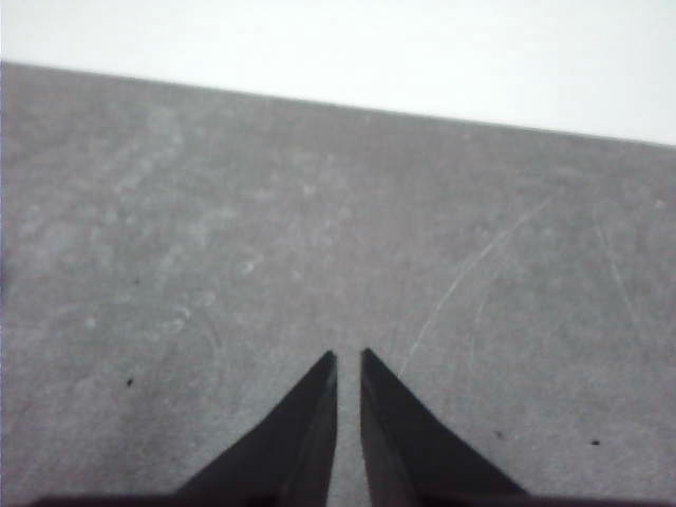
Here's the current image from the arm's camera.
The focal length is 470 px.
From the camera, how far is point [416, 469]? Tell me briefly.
Measured from the camera, point [416, 469] is 7.2cm away.
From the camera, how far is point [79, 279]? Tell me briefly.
Measured from the camera, point [79, 279] is 31.4cm away.
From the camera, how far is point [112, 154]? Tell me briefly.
Measured from the camera, point [112, 154] is 46.8cm away.
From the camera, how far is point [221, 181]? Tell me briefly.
Measured from the camera, point [221, 181] is 45.0cm away.
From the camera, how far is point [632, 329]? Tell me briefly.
Measured from the camera, point [632, 329] is 33.9cm away.
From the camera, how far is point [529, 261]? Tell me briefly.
Measured from the camera, point [529, 261] is 39.7cm away.
